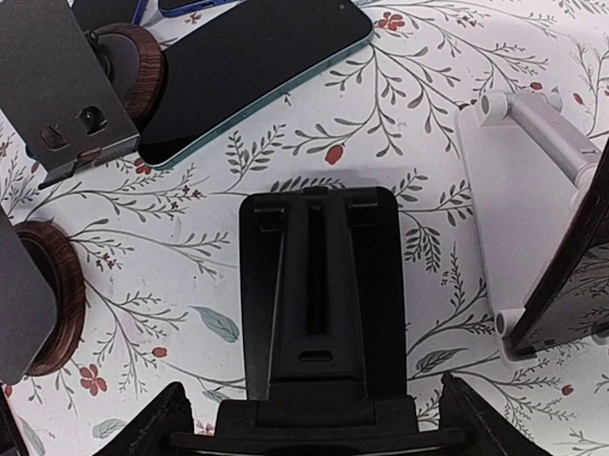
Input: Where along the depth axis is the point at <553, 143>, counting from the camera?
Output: 12.1 cm
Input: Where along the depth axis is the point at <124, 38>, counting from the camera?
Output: 18.4 cm
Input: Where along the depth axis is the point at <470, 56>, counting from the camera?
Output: 18.3 cm
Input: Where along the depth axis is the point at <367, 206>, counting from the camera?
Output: 15.2 cm
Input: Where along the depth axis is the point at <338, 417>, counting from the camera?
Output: 7.8 cm
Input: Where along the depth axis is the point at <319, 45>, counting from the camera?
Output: 18.0 cm
